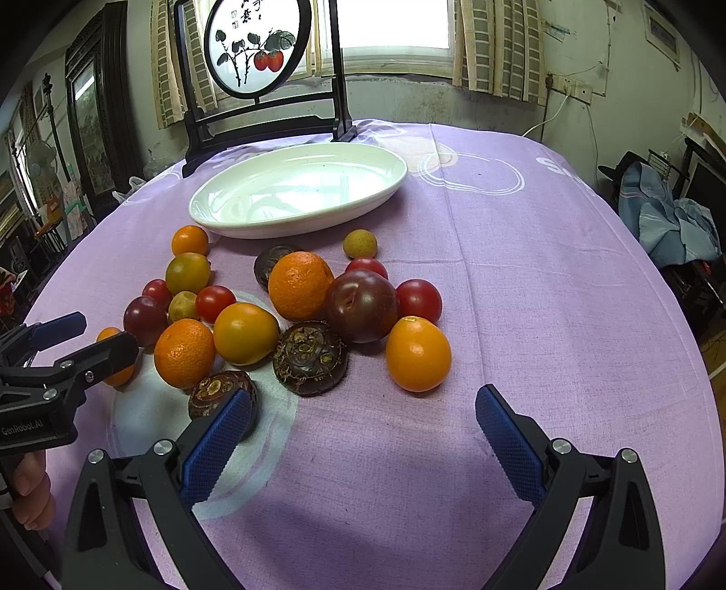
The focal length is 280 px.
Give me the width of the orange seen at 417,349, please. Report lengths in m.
Width-wise, the orange seen at 417,349 comes in at 0.033 m.

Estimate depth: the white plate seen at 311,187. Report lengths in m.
The distance from the camera to the white plate seen at 311,187 is 0.311 m.

